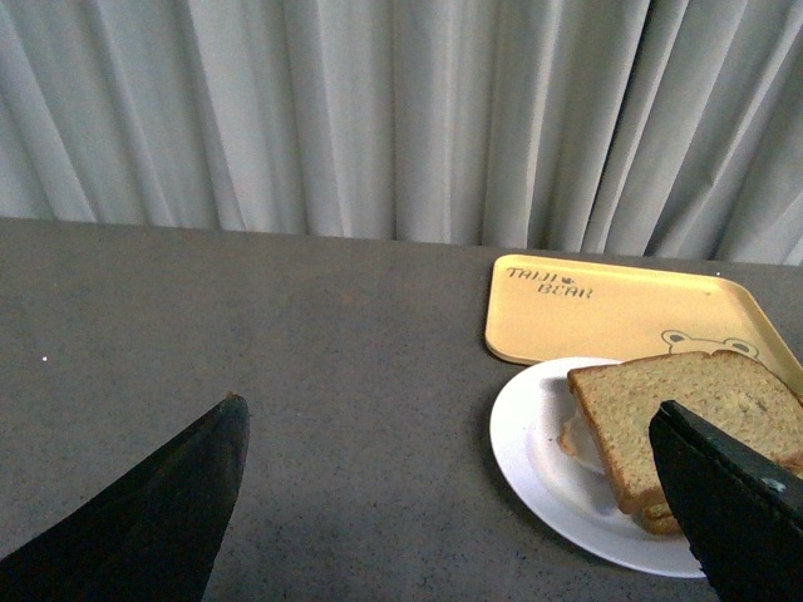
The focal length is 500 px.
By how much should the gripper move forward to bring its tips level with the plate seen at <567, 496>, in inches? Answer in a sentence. The along-axis distance from the fingertips to the plate seen at <567, 496> works out to 6.7 inches.
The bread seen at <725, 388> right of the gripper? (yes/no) Yes.
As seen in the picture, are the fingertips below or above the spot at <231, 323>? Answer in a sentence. In the picture, the fingertips are below the spot at <231, 323>.
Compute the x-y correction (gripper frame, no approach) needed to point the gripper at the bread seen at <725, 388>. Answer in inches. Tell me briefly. Go 9.0 inches to the right and 6.4 inches down.
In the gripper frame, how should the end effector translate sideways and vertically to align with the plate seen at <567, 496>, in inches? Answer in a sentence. The gripper should go 4.5 inches to the right and 9.2 inches down.
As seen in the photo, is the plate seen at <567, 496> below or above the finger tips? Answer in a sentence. The plate seen at <567, 496> appears below the finger tips in the photo.
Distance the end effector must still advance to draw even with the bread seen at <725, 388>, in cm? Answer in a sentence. In the gripper's forward direction, the gap from the tips to the bread seen at <725, 388> measures 20.8 centimeters.
